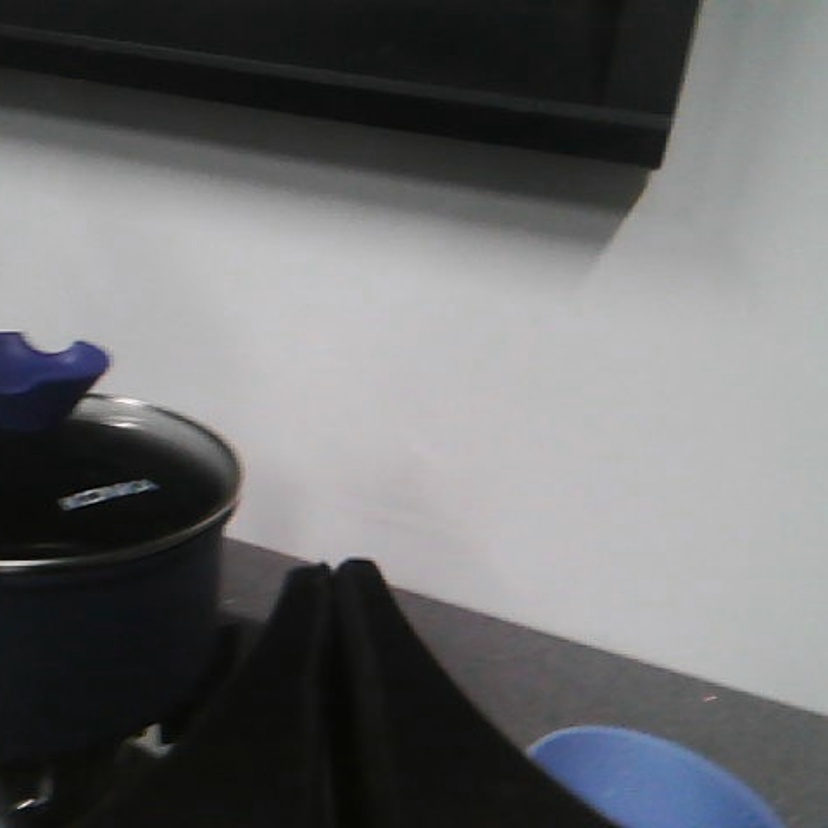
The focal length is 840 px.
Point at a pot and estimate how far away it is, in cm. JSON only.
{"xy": [2, 602], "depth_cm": 27.1}
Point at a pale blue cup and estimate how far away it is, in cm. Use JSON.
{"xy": [642, 780], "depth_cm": 31.2}
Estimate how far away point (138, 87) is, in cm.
50.8
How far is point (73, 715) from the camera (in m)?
0.292
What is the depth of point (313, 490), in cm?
61.1
